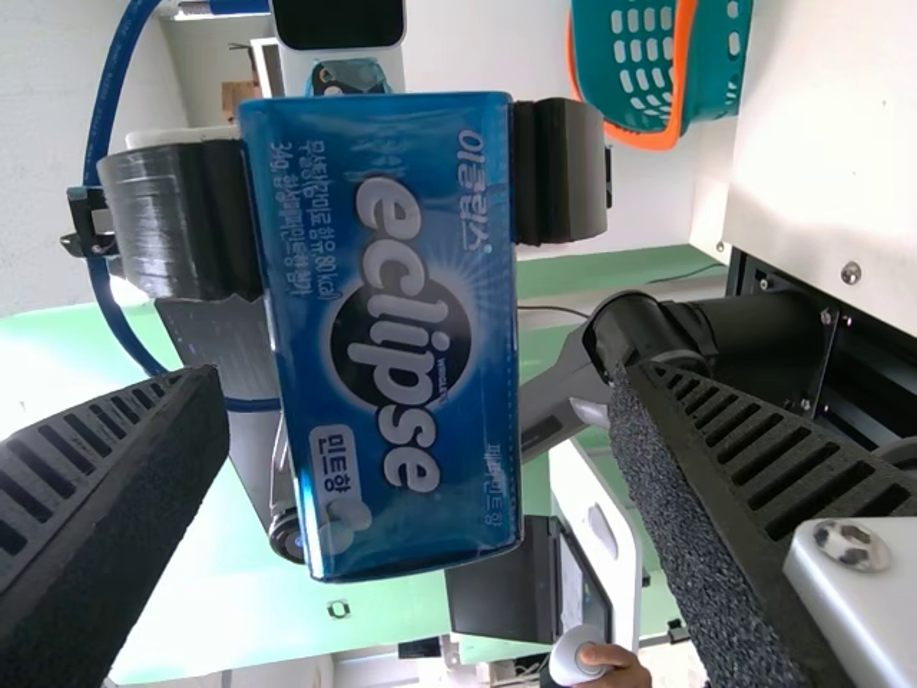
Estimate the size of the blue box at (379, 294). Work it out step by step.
Physical size ≈ 7.6 cm
Endpoints: (374, 96), (387, 576)
Apparent size = √((387 − 374)² + (576 − 96)²) = 480 px
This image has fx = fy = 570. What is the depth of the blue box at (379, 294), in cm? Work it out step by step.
Depth = focal length × physical size / apparent size = 570 × 7.6 / 480 = 9.0 cm
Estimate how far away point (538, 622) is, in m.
1.283
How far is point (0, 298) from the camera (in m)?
2.976
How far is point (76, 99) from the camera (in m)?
3.184
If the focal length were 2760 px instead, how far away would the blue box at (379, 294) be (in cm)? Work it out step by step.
Depth = focal length × physical size / apparent size = 2760 × 7.6 / 480 = 43.7 cm
